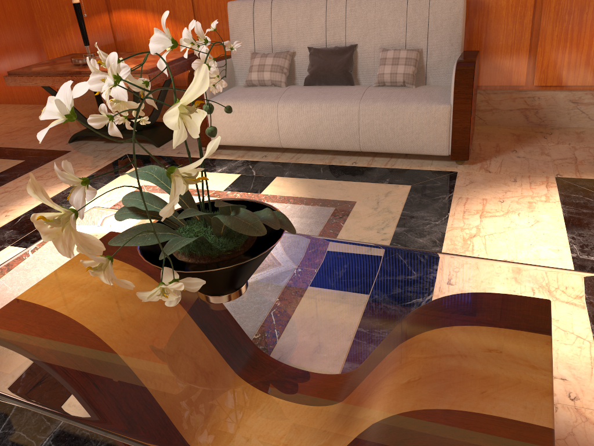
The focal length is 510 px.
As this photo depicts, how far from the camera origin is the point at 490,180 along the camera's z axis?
2791 millimetres

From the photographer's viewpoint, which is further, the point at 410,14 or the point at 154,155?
the point at 154,155

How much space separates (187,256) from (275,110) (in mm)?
2256

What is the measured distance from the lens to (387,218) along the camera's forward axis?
2505mm

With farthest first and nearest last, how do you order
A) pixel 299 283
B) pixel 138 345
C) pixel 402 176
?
pixel 402 176 → pixel 299 283 → pixel 138 345

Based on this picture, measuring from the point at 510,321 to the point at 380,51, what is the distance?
249 centimetres

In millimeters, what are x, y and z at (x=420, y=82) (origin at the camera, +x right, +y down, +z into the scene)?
(780, -760, 3251)

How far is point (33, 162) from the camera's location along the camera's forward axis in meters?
3.71

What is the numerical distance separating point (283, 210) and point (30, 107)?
389 cm

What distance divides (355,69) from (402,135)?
0.64 m

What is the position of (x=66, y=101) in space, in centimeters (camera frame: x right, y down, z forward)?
(-37, -16, 82)

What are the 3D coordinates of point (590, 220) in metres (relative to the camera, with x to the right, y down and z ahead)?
(1.33, 0.08, 2.32)

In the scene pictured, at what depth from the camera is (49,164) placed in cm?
365

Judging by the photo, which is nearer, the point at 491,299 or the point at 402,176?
the point at 491,299

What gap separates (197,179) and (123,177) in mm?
2613

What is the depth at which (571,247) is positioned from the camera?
2.14 metres

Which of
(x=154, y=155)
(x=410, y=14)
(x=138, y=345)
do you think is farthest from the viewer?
(x=154, y=155)

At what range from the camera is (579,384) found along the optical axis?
0.88 meters

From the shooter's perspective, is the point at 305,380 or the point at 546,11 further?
the point at 546,11

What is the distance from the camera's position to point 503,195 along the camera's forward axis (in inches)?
103

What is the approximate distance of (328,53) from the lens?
3.34 m

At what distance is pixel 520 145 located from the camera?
3217 mm

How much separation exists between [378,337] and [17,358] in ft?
2.45
